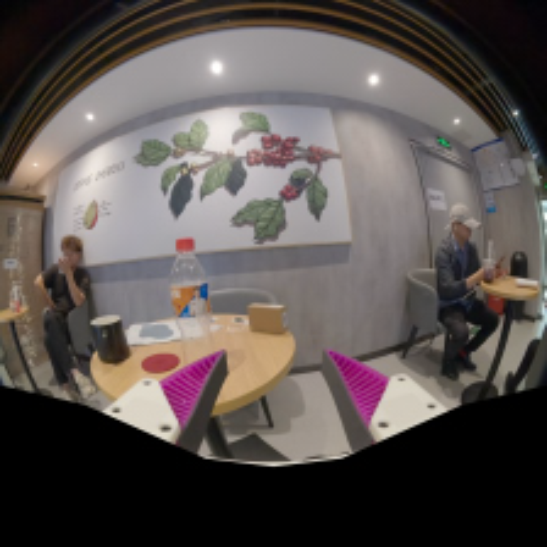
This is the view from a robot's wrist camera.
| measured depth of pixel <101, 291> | 146.2 cm |
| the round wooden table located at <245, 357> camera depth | 45.1 cm |
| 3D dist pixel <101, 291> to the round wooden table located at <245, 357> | 181.8 cm |
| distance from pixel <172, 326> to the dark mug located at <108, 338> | 30.8 cm |
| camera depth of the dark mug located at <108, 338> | 35.9 cm |
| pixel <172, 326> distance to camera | 66.4 cm |
